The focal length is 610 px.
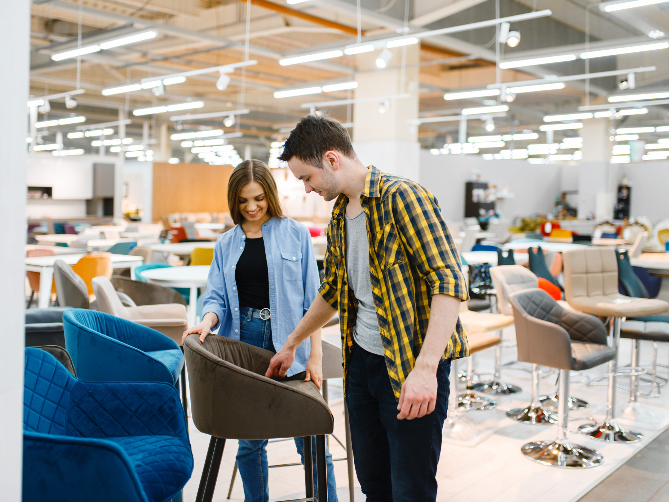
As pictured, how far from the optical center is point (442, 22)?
13.3 m

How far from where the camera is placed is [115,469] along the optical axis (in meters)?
1.35

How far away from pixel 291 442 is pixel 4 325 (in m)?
2.72

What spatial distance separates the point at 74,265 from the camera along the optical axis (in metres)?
5.05

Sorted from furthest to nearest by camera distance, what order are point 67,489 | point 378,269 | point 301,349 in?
point 301,349 > point 378,269 > point 67,489

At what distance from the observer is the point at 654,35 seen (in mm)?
10797

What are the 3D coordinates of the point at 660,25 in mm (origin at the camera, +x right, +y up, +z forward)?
(6273, 4334, 11860)

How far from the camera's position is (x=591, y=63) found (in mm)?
15229

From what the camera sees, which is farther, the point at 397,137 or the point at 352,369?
the point at 397,137

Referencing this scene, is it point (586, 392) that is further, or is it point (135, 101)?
point (135, 101)

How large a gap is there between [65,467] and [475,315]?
135 inches

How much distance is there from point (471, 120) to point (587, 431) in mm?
17198

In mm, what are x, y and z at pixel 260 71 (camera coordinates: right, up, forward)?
(-2012, 4851, 16521)

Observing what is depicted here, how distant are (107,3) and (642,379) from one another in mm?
11974

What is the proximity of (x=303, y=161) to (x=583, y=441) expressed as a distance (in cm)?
299

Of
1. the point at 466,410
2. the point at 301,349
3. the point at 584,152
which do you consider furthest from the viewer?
the point at 584,152

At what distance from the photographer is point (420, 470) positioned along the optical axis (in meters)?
1.64

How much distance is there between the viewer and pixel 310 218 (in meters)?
18.7

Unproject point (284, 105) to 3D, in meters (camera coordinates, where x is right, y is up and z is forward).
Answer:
(-1.74, 5.03, 21.17)

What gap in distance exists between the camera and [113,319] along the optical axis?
2723mm

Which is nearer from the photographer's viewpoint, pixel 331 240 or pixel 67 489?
pixel 67 489

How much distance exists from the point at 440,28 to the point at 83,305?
1173cm

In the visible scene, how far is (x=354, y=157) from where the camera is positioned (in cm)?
175
